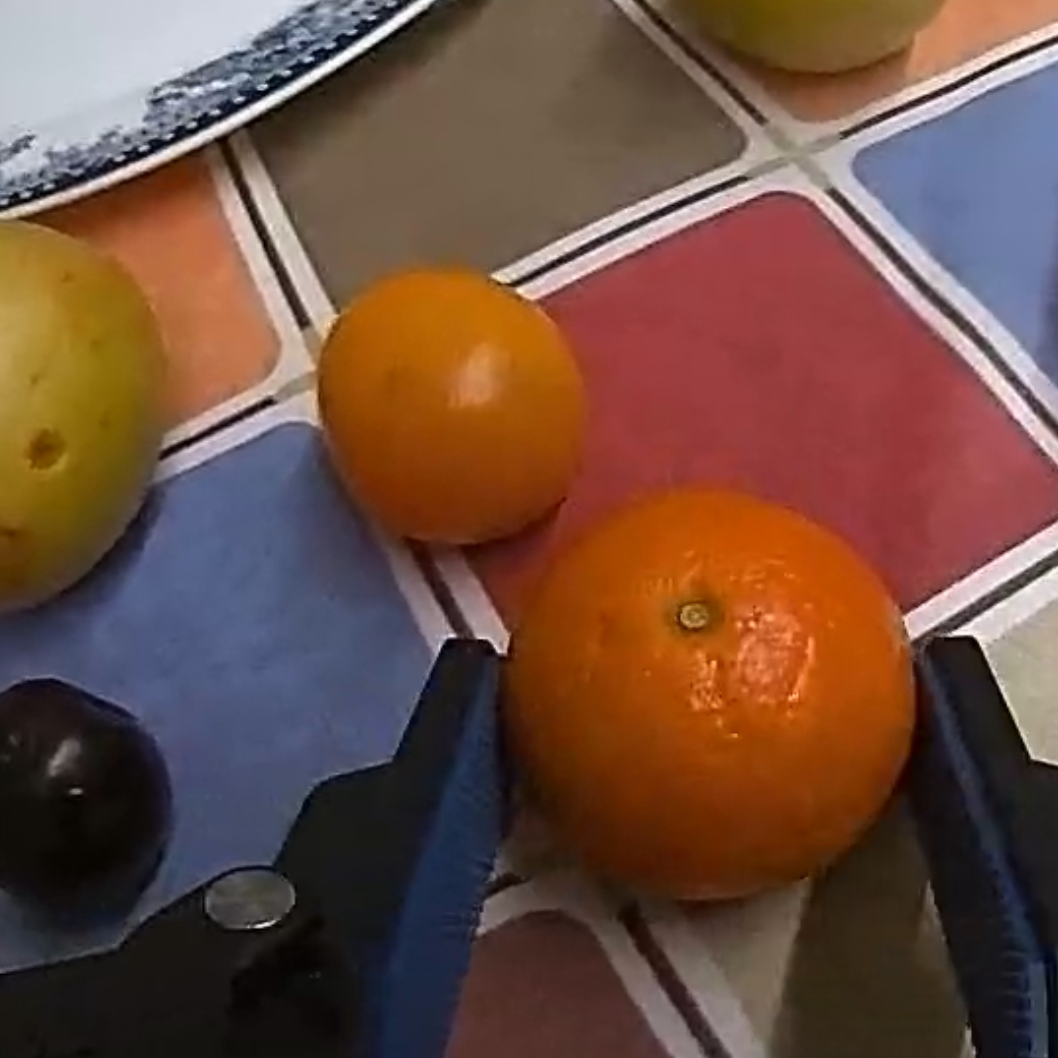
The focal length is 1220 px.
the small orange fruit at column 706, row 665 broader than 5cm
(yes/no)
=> no
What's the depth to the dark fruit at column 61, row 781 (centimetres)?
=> 10.6cm
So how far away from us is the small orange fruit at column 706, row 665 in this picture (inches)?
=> 4.0in
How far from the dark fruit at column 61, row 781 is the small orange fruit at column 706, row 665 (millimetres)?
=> 68mm
